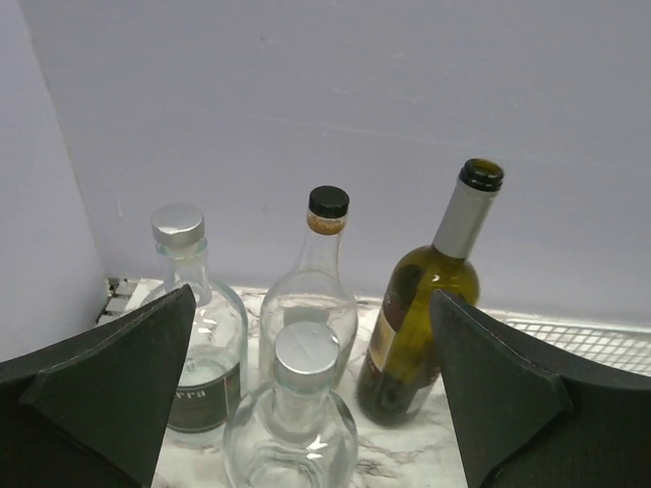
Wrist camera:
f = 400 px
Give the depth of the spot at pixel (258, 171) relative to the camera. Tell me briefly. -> The spot at pixel (258, 171) sits about 451 mm away.
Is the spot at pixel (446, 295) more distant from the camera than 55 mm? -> yes
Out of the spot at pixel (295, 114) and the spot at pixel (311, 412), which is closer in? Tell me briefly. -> The spot at pixel (311, 412), I think.
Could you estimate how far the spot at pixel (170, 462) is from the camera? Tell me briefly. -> Estimated at 367 mm.
